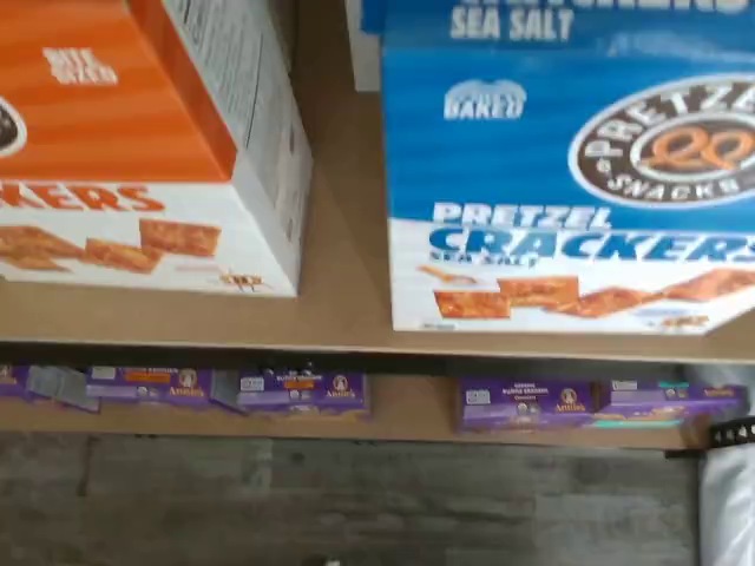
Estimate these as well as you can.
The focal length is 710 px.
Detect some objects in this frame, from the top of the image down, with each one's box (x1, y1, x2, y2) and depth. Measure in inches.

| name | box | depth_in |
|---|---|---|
| orange cracker box | [0, 0, 311, 296] | 7.2 |
| blue pretzel cracker box | [363, 0, 755, 334] | 6.6 |
| purple snack box | [0, 364, 31, 401] | 30.9 |
| purple snack box | [26, 366, 100, 413] | 34.3 |
| purple snack box | [86, 367, 244, 413] | 30.6 |
| purple snack box | [238, 371, 369, 419] | 30.5 |
| purple snack box | [460, 377, 595, 430] | 30.0 |
| purple snack box | [592, 380, 747, 428] | 30.2 |

